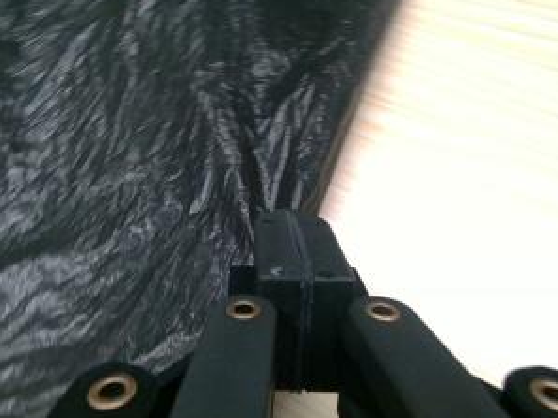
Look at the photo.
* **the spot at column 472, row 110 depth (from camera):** 7in.
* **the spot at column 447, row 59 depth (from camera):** 8in.
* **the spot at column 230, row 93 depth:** 8in.
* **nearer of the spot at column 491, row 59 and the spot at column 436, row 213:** The spot at column 436, row 213.
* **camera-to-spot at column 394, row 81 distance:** 7in.
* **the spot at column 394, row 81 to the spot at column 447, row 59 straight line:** 1in.
